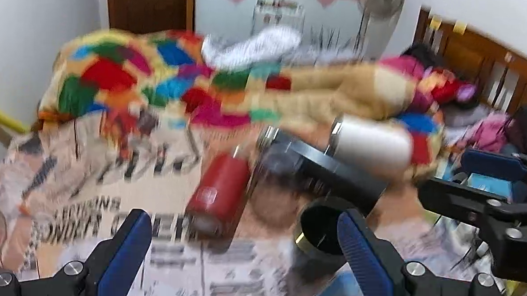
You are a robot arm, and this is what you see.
In this picture, how far from the camera is the red flask? Answer in a sentence. The red flask sits about 31.7 centimeters away.
the red flask broader than 9 centimeters
Reply YES or NO. NO.
